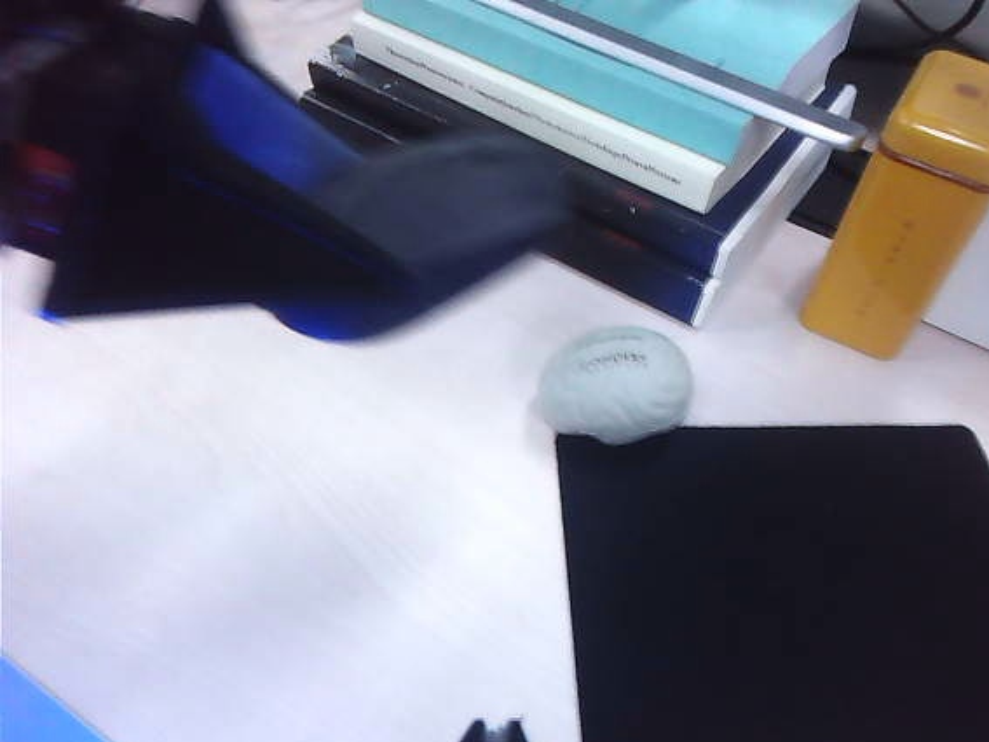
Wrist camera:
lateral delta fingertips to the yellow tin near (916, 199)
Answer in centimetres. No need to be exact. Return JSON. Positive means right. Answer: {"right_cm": 17}
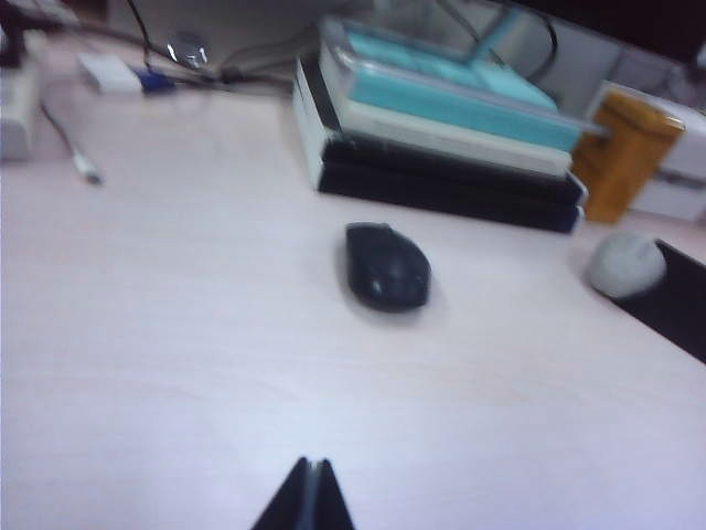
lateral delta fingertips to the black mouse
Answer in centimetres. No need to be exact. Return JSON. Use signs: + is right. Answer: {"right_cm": 2}
